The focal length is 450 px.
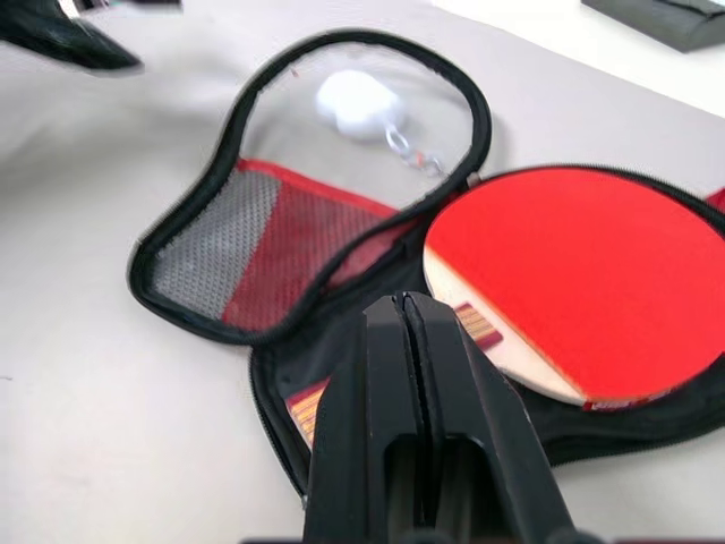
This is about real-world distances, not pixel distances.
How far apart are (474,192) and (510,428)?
0.167 metres

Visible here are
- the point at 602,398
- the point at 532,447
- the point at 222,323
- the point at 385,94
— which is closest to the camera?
the point at 532,447

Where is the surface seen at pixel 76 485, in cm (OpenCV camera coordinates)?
(-10.8, 8.2, 16.9)

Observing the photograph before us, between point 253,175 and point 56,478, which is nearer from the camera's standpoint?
point 56,478

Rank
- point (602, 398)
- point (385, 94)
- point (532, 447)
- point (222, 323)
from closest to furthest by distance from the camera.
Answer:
point (532, 447), point (602, 398), point (222, 323), point (385, 94)

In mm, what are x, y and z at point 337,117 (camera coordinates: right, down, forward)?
(-13, -97, 279)

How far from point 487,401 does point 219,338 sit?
150 mm

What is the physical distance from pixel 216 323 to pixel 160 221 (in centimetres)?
7.7

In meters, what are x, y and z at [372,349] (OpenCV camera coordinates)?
(0.002, 0.012, 0.071)

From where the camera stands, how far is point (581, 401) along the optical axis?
143mm

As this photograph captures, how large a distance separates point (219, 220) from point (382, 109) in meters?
0.119

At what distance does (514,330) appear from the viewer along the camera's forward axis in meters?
0.159

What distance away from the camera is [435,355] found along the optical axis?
6.9cm

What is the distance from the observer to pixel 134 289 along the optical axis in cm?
21.1

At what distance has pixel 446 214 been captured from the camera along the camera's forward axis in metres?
0.204

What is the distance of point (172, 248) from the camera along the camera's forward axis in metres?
0.227

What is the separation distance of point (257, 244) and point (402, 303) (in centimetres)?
15.2

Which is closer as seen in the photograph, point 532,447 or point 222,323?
point 532,447

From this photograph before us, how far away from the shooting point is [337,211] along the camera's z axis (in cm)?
23.4

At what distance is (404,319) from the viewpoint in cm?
8.0

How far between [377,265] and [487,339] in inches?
2.45

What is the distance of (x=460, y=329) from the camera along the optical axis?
75 millimetres

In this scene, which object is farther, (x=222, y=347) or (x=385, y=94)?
(x=385, y=94)
